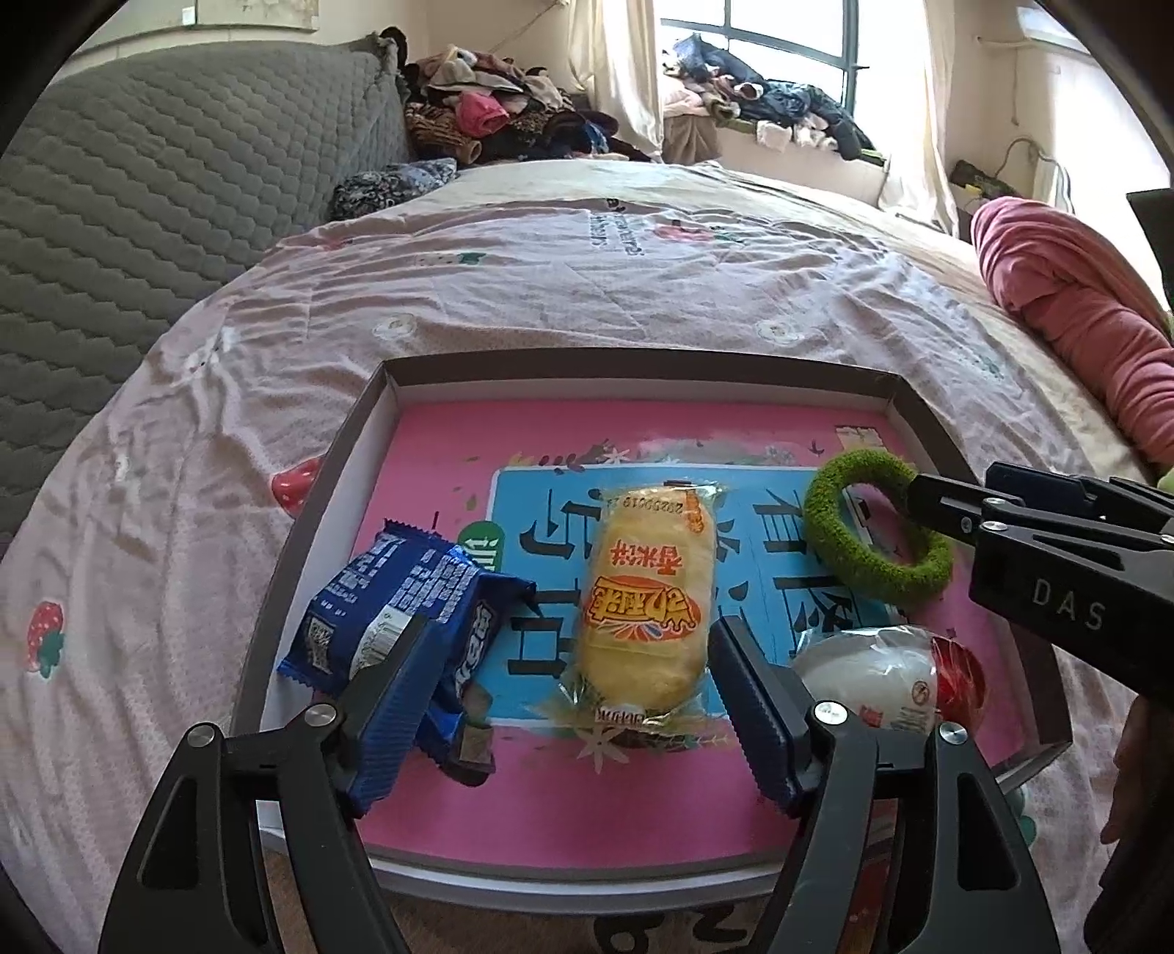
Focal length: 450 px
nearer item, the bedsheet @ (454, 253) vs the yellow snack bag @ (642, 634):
The yellow snack bag.
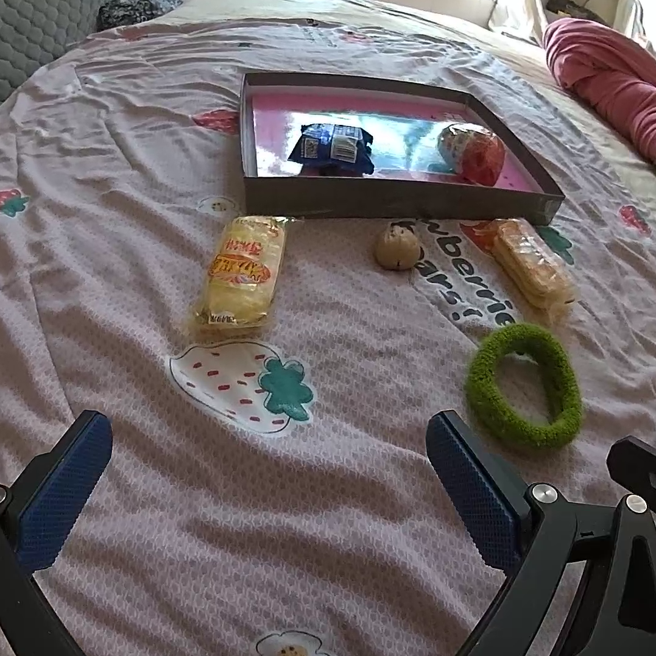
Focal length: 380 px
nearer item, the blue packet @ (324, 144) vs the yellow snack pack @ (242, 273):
The yellow snack pack.
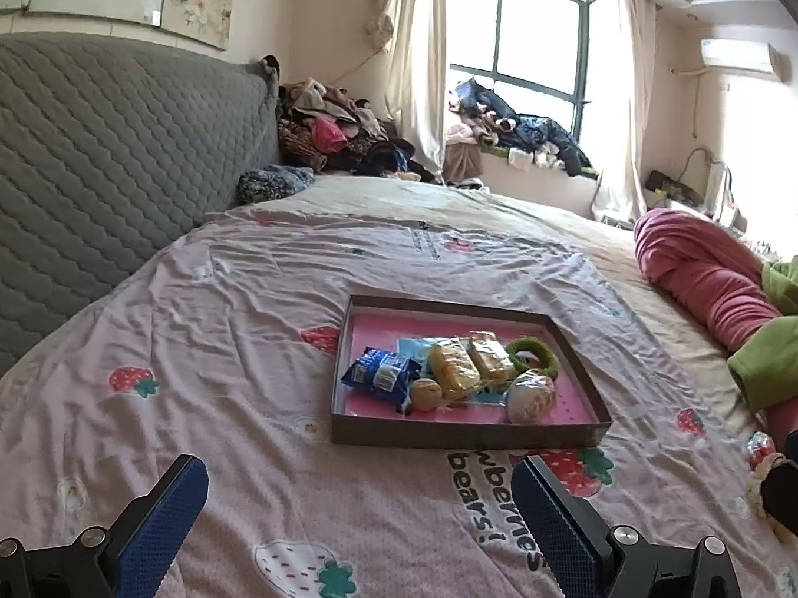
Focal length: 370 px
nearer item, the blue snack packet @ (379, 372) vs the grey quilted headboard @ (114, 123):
The blue snack packet.
